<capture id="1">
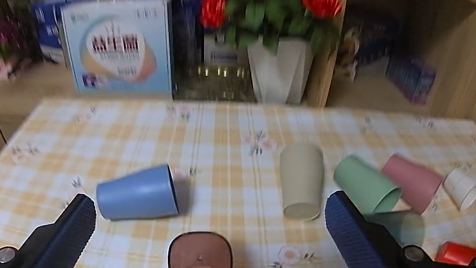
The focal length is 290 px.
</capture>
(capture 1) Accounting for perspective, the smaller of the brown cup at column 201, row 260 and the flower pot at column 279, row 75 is the brown cup.
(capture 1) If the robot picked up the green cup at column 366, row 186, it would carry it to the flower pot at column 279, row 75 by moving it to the left in the frame.
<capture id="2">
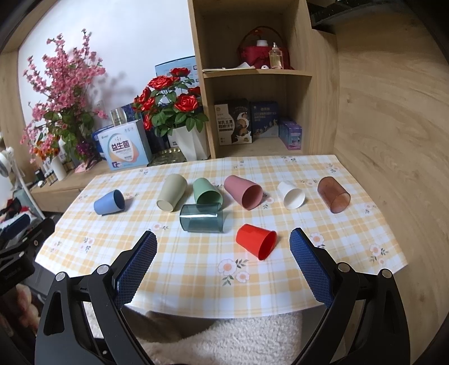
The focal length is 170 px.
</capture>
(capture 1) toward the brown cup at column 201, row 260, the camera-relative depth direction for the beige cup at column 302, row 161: closer
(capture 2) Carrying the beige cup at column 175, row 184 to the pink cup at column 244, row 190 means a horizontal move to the right in the frame.
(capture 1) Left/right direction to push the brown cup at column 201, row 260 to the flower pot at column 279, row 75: right.
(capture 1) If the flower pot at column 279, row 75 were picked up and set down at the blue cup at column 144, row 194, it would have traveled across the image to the left.
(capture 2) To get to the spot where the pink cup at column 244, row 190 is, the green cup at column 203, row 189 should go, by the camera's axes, 10.1 cm right, 0.3 cm down and 1.8 cm back.
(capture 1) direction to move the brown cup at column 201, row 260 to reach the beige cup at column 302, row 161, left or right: right
